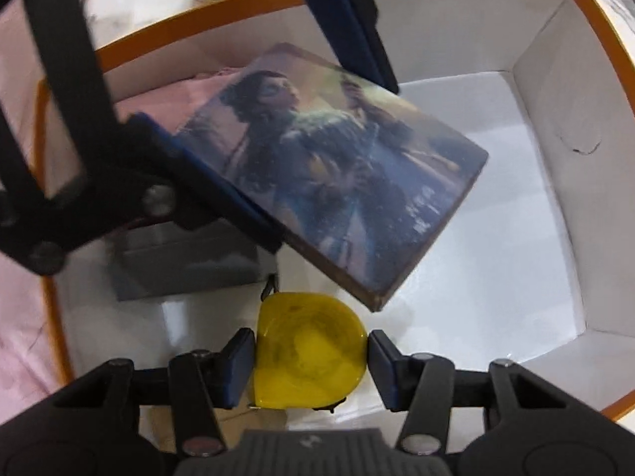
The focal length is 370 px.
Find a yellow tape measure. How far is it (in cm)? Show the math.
Pixel: (309, 351)
Edges: (307, 408), (312, 292)
Size in pixels = sqrt((312 - 307)^2 + (408 - 292)^2) = 116 px
Actual size: about 4.2 cm
Distance = focal length * actual size / size in pixels = 370 * 4.2 / 116 = 13.4 cm
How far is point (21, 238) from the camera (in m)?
0.092
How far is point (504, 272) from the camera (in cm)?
24.0
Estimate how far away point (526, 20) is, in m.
0.186
